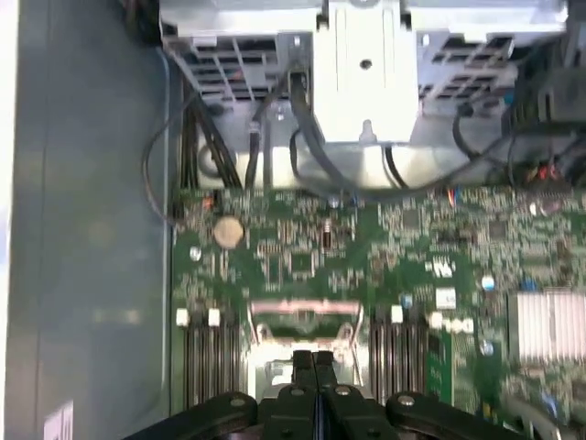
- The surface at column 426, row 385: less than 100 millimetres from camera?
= nope
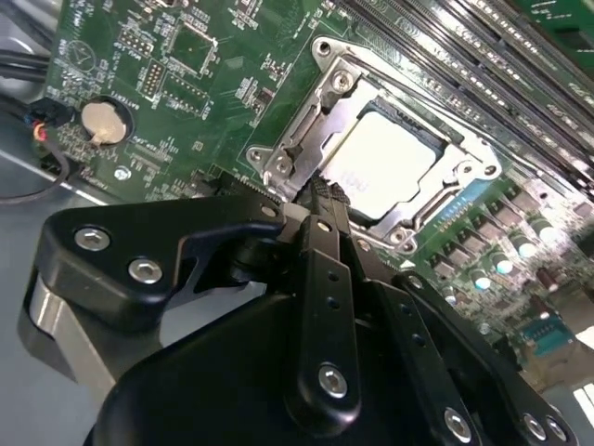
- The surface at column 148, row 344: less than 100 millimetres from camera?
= yep
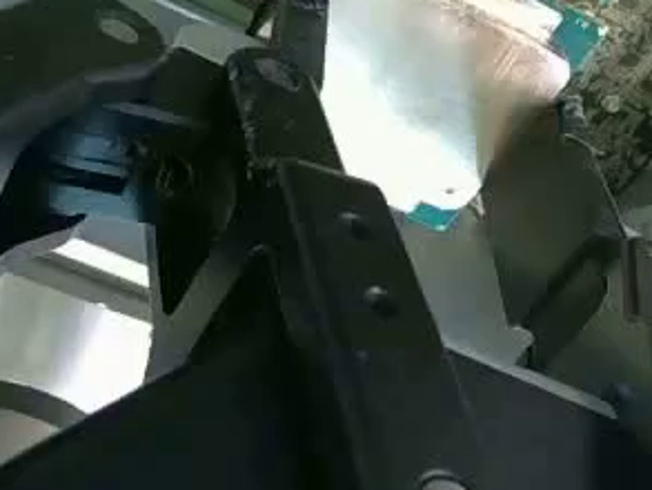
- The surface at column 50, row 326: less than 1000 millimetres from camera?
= yep
